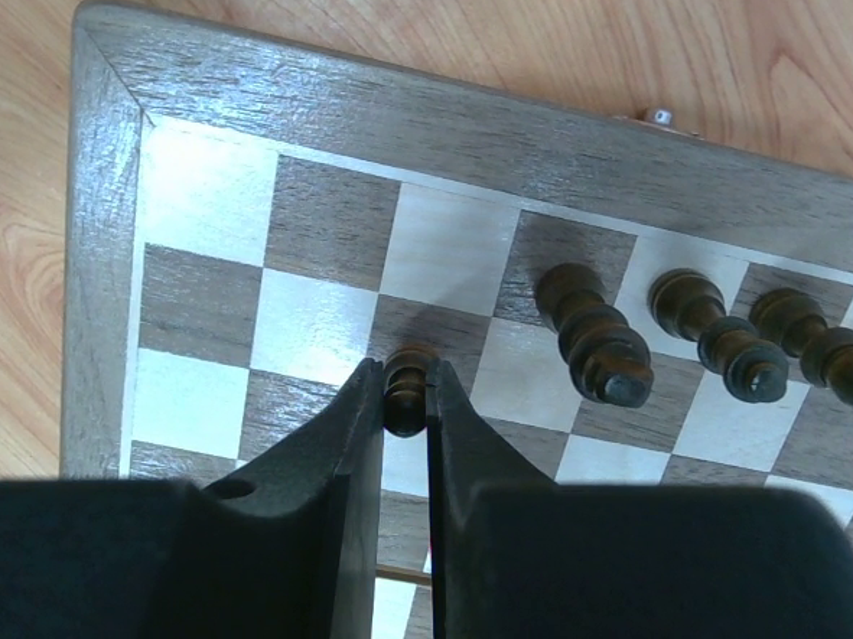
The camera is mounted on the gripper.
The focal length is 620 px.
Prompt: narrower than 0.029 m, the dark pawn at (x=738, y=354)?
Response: Yes.

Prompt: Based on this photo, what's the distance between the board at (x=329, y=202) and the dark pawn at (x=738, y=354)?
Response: 0.098 m.

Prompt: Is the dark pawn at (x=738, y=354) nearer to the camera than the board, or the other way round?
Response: The dark pawn.

